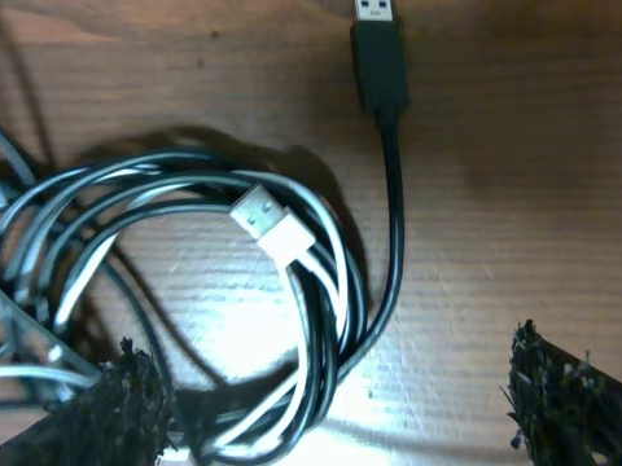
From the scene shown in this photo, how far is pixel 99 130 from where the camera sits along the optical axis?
0.153m

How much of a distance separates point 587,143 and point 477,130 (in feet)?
0.121

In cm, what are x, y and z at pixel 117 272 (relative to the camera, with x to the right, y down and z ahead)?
(-7.3, 1.5, 16.2)

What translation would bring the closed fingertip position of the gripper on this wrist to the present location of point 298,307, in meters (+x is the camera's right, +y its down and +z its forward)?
(-0.007, -0.009, 0.050)

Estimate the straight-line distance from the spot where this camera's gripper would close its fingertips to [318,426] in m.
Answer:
0.082

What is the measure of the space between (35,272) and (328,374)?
0.117m

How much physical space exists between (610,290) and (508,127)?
69 millimetres

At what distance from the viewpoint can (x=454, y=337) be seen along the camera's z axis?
15.3 cm

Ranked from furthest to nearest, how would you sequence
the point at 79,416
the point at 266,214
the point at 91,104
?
the point at 91,104 > the point at 266,214 > the point at 79,416

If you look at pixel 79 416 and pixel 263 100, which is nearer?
pixel 79 416

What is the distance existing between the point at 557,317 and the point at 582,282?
15 millimetres

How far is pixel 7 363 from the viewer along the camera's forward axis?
0.559 ft

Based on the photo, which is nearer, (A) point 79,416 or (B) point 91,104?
(A) point 79,416

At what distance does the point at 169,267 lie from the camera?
6.30 inches

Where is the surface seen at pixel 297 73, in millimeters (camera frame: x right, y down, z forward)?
(-4, -54, 143)

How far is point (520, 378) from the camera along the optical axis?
0.093 metres

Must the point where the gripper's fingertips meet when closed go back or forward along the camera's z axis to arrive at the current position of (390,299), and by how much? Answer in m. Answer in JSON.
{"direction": "forward", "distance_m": 0.051}

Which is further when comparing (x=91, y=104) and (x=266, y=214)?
(x=91, y=104)

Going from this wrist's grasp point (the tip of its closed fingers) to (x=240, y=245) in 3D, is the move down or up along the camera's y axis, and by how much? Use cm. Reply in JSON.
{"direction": "up", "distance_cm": 3.0}

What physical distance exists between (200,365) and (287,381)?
0.120 ft

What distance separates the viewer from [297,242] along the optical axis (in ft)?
0.425

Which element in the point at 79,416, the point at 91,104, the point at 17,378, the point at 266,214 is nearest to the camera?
the point at 79,416

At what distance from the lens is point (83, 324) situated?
0.168 metres

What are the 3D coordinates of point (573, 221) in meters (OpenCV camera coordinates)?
(0.091, -0.004, 0.142)

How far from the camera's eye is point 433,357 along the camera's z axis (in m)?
0.156

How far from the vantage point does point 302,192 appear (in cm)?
13.6

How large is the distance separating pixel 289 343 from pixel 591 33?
0.486ft
